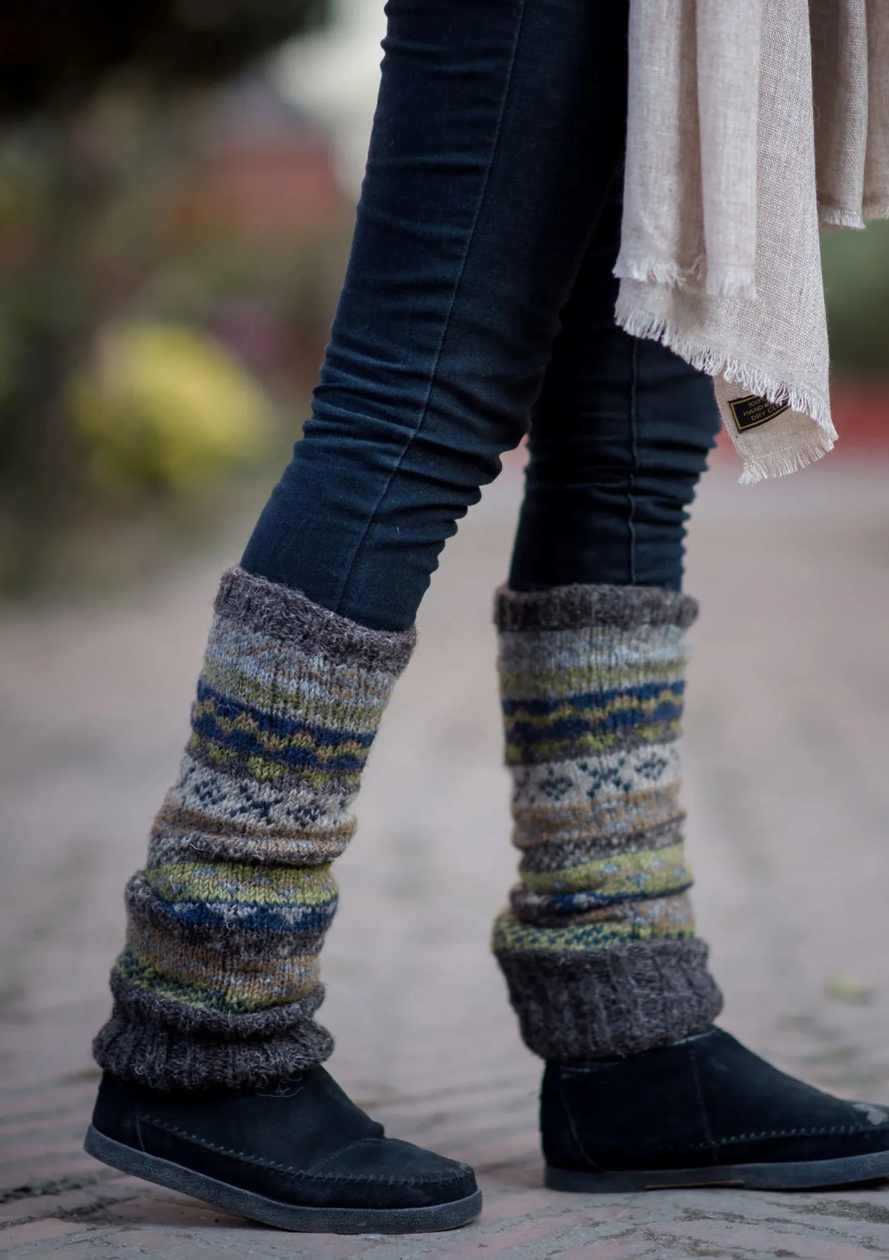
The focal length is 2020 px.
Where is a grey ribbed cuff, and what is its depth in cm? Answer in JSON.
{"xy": [208, 1042], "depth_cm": 127.6}
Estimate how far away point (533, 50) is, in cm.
120.3
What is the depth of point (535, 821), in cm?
142.7
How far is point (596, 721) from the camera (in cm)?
140.9
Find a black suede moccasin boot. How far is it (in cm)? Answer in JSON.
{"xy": [281, 1154], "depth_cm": 128.5}
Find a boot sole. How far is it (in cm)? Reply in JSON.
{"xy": [276, 1209], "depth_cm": 128.5}
